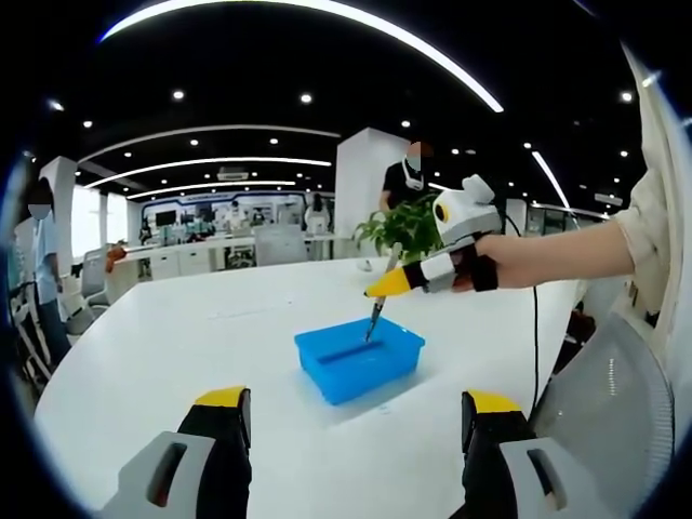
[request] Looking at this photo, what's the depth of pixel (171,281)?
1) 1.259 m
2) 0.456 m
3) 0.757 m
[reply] 3
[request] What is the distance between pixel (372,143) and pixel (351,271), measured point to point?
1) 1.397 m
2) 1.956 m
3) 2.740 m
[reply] 3
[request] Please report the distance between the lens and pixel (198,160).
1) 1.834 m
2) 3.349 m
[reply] 2
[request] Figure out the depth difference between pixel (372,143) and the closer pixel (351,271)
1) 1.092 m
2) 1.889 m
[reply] 2
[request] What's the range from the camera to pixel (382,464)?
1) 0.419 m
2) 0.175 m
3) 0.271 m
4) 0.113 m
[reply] 2
